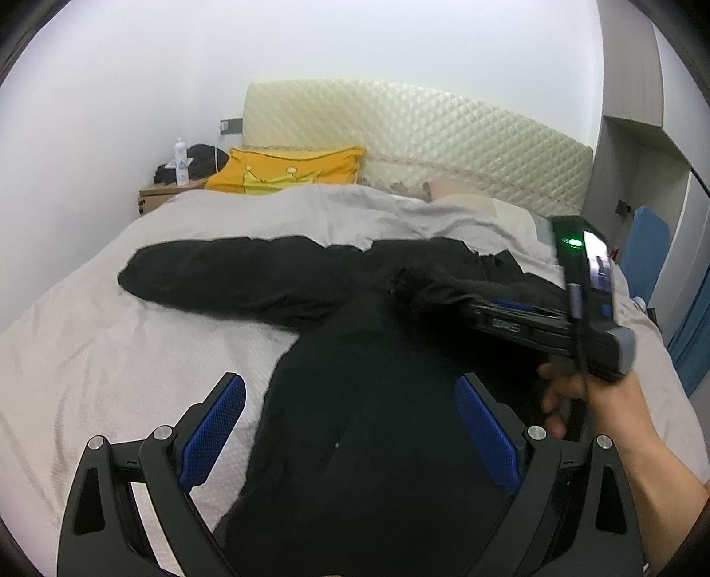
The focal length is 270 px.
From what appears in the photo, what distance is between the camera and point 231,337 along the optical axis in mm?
350

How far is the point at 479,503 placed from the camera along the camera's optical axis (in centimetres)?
14.8

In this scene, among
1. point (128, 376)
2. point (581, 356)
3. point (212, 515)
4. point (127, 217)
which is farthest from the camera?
point (127, 217)

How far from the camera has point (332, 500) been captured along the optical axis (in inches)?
6.37

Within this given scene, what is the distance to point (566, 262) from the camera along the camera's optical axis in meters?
0.147

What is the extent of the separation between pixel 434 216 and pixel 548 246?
42.8 cm

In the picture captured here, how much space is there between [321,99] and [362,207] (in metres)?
0.706

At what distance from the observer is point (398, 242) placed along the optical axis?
1.665 ft

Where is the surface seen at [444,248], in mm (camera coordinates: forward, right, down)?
(522, 191, -97)

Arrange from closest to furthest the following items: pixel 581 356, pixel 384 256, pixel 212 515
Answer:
pixel 581 356 → pixel 212 515 → pixel 384 256

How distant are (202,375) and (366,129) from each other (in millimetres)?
1120

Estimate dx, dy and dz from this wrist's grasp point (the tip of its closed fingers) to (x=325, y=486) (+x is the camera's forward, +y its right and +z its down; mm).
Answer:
(42, -17, 109)

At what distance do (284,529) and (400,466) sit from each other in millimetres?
102

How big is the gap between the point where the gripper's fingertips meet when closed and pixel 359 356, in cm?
17.6

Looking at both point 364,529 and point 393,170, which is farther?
point 393,170

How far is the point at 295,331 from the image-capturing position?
370 mm

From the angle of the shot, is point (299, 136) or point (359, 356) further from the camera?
point (299, 136)

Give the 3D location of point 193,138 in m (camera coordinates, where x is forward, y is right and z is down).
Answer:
(1.212, -0.903, -0.923)

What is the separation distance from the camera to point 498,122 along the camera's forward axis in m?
0.884

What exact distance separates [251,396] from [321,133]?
113.6 cm

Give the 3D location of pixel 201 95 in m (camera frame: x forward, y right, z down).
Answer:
(1.048, -0.818, -1.121)

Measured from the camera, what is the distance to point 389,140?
40.72 inches

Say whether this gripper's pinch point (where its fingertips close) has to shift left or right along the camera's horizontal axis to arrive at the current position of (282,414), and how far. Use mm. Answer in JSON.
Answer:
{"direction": "left", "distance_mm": 58}

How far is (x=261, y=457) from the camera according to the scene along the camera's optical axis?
0.617 feet

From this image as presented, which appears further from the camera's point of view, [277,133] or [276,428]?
[277,133]

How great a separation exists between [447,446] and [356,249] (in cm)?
37.1

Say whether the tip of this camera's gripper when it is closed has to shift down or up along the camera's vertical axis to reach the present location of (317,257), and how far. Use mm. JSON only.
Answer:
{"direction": "up", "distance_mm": 96}
